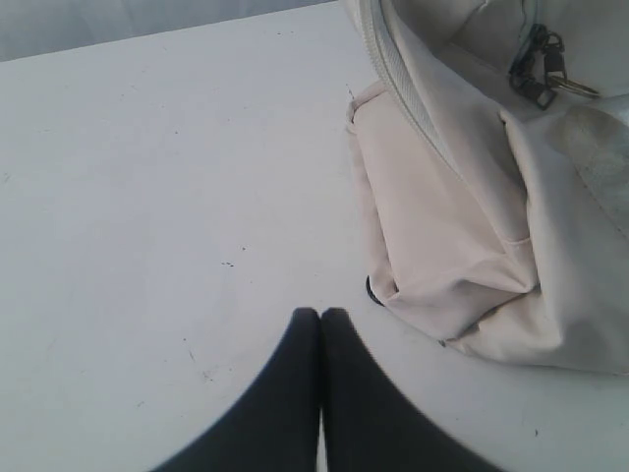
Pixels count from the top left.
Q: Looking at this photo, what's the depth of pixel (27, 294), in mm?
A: 326
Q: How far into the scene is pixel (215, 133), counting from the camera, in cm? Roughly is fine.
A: 45
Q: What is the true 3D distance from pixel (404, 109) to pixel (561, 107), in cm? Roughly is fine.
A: 10
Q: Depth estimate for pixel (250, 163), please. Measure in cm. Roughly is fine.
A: 41
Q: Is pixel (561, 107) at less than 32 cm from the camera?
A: Yes
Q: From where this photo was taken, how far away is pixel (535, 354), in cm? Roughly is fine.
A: 22
